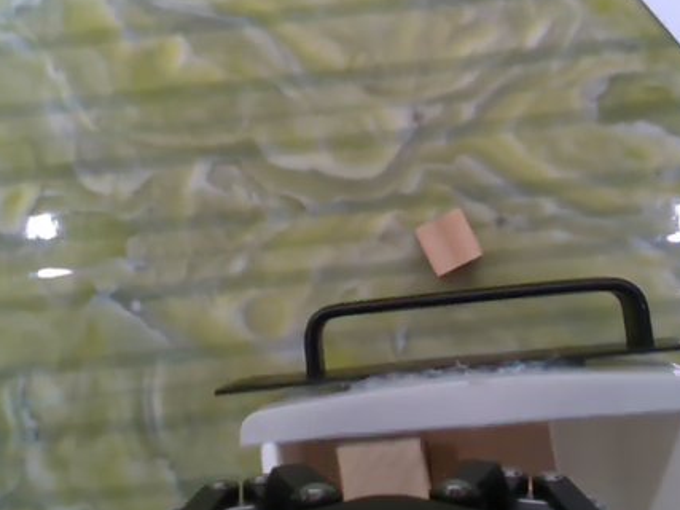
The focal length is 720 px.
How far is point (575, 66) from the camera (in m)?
0.44
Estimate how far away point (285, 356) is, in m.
0.44
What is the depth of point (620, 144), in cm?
43.5
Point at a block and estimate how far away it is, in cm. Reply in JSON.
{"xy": [449, 244], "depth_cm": 40.9}
